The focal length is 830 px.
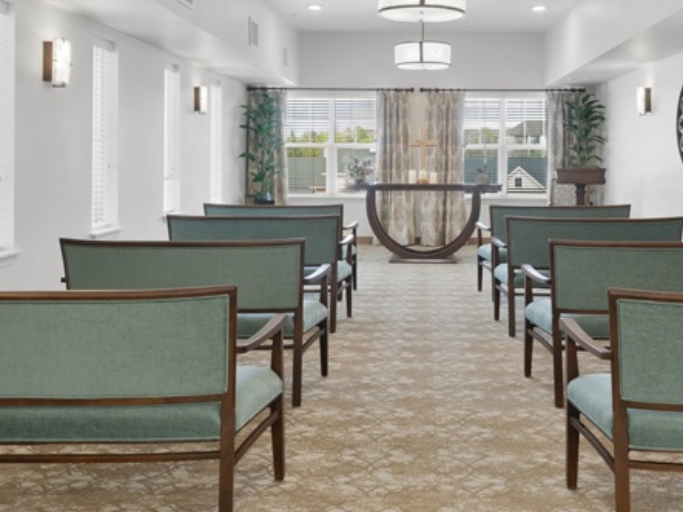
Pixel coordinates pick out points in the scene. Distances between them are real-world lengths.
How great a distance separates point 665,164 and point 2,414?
6.38 meters

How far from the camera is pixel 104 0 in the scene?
4958 millimetres

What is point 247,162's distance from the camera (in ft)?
34.1

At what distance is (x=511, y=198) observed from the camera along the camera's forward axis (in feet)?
35.0

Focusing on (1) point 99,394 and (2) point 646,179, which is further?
(2) point 646,179

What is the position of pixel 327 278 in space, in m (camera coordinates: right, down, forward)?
(-0.07, 0.12, 4.94)

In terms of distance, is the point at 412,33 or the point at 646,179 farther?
the point at 412,33

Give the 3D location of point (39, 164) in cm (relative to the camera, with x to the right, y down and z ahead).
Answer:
(-179, -57, 513)

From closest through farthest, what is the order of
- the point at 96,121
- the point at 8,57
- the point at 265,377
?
1. the point at 265,377
2. the point at 8,57
3. the point at 96,121

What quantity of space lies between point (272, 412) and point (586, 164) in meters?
7.80

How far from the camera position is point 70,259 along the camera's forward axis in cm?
360

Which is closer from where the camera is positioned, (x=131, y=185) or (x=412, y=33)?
(x=131, y=185)

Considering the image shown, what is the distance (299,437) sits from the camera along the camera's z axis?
11.7 ft

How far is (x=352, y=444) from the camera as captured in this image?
11.3ft

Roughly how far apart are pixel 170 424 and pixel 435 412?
1610mm

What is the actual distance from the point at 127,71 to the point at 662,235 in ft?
13.8

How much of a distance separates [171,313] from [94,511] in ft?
2.76

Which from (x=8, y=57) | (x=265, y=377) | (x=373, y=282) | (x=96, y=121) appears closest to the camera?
(x=265, y=377)

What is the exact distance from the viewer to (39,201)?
5.16 m

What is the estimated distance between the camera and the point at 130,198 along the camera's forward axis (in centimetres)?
668

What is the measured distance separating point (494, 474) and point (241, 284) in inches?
53.5

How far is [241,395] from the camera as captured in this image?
2.70 m

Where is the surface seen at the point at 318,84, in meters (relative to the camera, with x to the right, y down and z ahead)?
(-0.29, -2.23, 10.63)
